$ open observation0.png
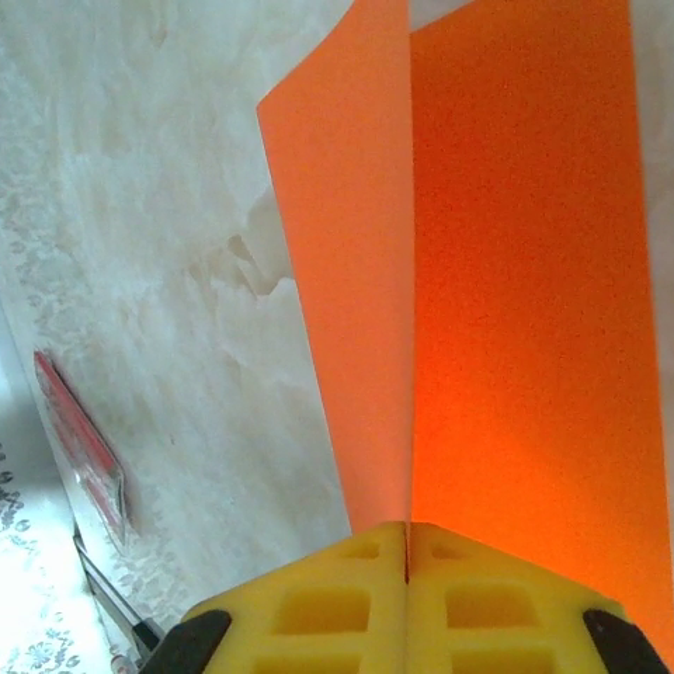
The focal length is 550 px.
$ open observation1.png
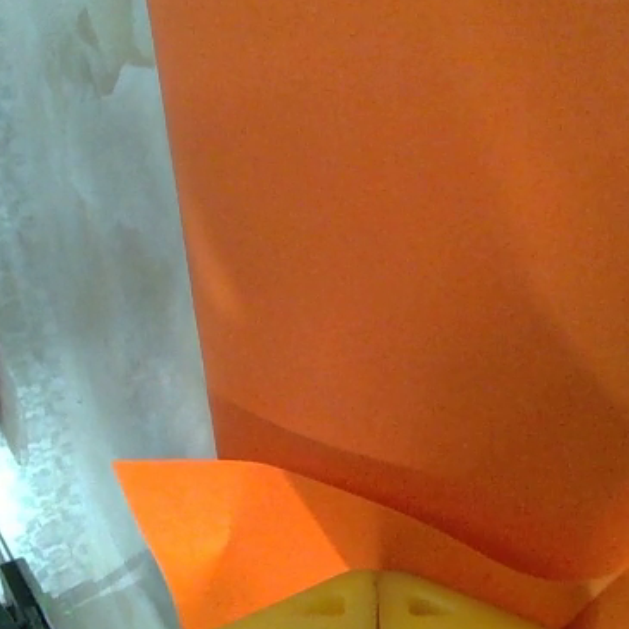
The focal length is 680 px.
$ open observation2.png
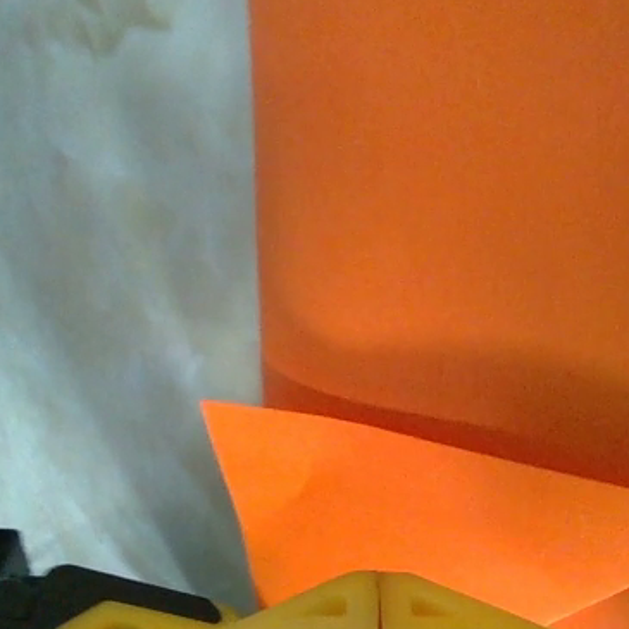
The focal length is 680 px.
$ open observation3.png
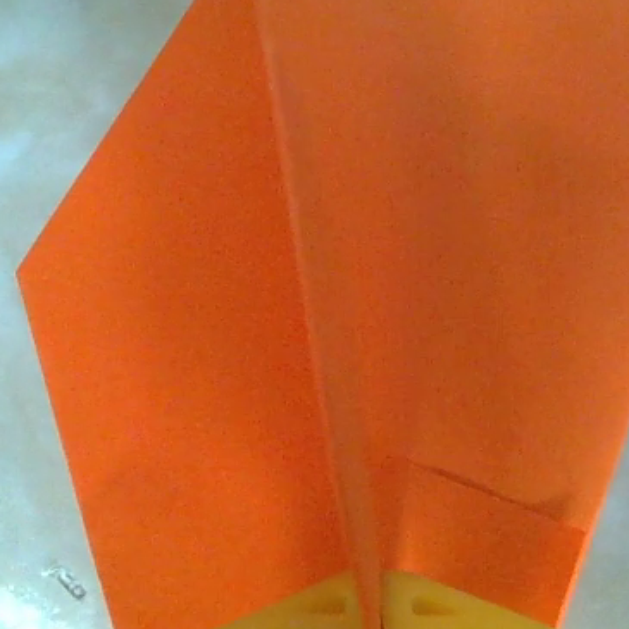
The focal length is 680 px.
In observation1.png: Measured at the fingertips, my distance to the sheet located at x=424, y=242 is 51 millimetres.
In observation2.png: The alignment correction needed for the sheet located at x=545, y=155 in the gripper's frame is 23 millimetres to the right and 56 millimetres up.
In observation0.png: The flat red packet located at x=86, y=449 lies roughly 401 millimetres from the fingertips.
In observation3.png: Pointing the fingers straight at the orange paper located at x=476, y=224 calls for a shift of 17 millimetres to the right and 43 millimetres up.
